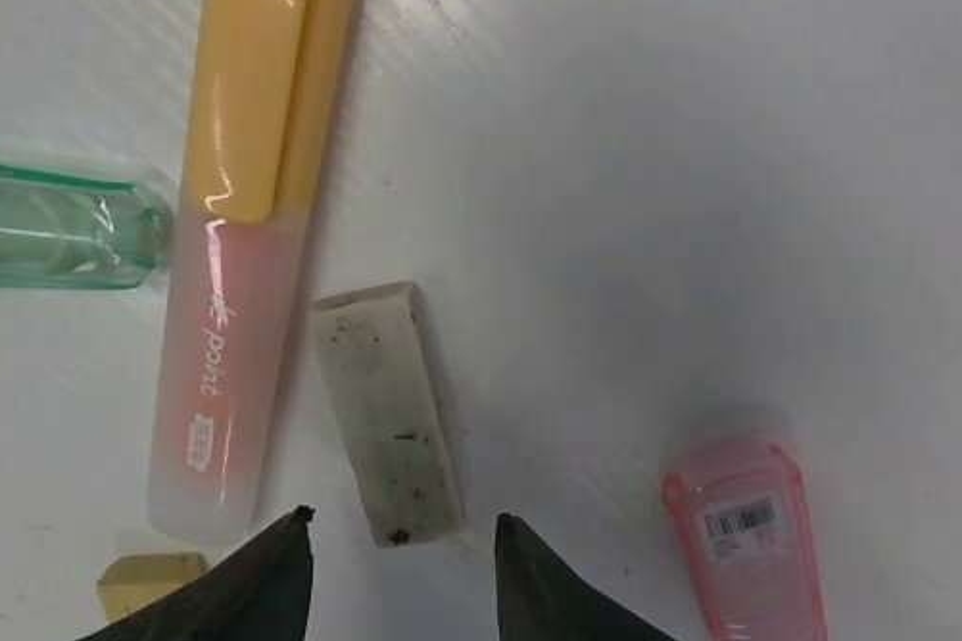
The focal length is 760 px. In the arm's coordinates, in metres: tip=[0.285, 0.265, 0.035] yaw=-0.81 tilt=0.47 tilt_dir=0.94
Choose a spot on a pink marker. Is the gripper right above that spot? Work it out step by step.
Pink marker: pixel (734, 498)
Going straight down, the gripper lands at: (407, 505)
Error right in the image ≈ 0.066 m
Error up in the image ≈ 0.006 m
Image right, in the arm's axes = (cos(yaw), sin(yaw)) = (cos(-0.81), sin(-0.81)) = (0.689, -0.724)
Image up, in the arm's axes = (-sin(yaw), cos(yaw)) = (0.724, 0.689)
Move = error right · image right + error up · image up = 0.066 · (0.689, -0.724) + 0.006 · (0.724, 0.689) = (0.050, -0.044) m
New position = tip + move = (0.285, 0.265) + (0.050, -0.044) = (0.335, 0.221) m
Distance to move = √(0.050² + (-0.044)²) = 0.067 m
Lined up (within 0.02 m)? 0.067 ≥ 0.02, so no
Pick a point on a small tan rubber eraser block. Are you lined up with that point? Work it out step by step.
Small tan rubber eraser block: pixel (141, 580)
Going straight down, the gripper lands at: (407, 505)
Error right in the image ≈ -0.062 m
Error up in the image ≈ -0.023 m
Image right, in the arm's axes = (cos(yaw), sin(yaw)) = (cos(-0.81), sin(-0.81)) = (0.689, -0.724)
Image up, in the arm's axes = (-sin(yaw), cos(yaw)) = (0.724, 0.689)
Move = error right · image right + error up · image up = -0.062 · (0.689, -0.724) + (-0.023) · (0.724, 0.689) = (-0.059, 0.029) m
New position = tip + move = (0.285, 0.265) + (-0.059, 0.029) = (0.226, 0.294) m
Distance to move = √((-0.059)² + 0.029²) = 0.066 m
Lined up (within 0.02 m)? 0.066 ≥ 0.02, so no
